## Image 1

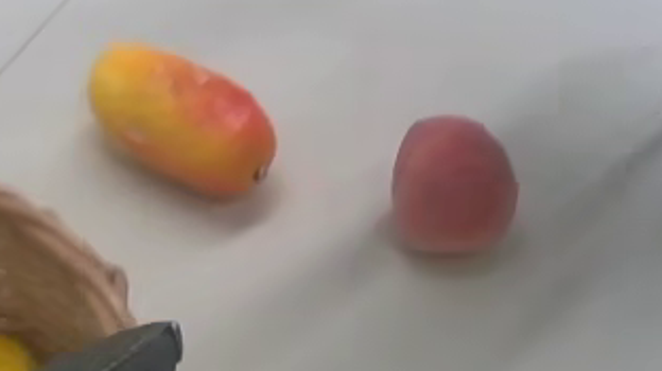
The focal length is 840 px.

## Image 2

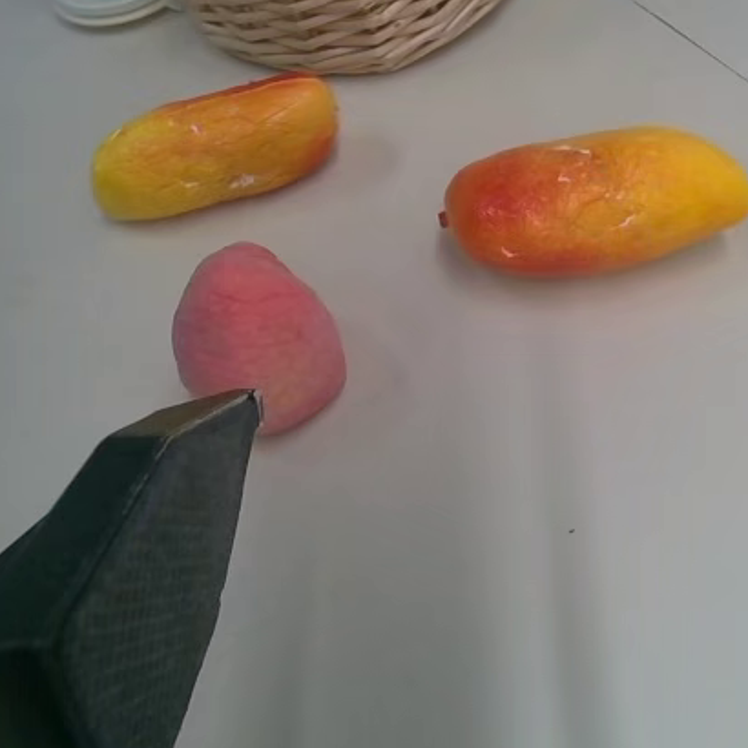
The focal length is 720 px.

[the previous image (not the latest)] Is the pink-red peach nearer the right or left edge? right
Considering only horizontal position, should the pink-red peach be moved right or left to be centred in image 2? right
